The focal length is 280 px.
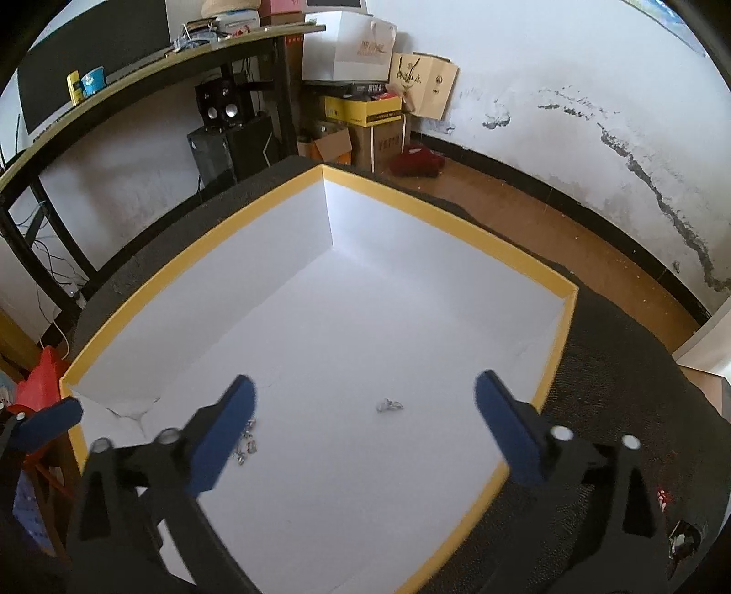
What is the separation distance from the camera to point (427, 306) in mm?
268

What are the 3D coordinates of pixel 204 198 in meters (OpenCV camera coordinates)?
(-0.784, -0.491, 1.120)

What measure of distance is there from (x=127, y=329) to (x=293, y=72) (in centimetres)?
125.2

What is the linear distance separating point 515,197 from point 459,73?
0.710 metres

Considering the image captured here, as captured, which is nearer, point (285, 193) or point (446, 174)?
point (285, 193)

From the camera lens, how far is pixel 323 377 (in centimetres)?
23.0

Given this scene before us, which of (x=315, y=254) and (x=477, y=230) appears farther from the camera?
(x=315, y=254)

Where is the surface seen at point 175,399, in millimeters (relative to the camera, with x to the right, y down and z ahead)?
(-184, 96, 210)

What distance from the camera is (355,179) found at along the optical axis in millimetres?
226

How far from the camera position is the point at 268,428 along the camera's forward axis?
0.203 metres

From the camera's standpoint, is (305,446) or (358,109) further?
(358,109)

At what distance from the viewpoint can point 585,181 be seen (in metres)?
0.951

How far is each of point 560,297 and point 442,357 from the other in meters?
0.116

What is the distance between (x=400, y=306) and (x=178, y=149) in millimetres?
1229

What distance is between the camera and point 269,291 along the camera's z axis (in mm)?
277

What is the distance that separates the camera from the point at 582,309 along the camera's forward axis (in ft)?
0.887

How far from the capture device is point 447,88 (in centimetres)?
105.3

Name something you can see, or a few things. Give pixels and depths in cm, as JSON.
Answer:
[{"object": "box", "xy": [192, 256], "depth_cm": 18.3}]
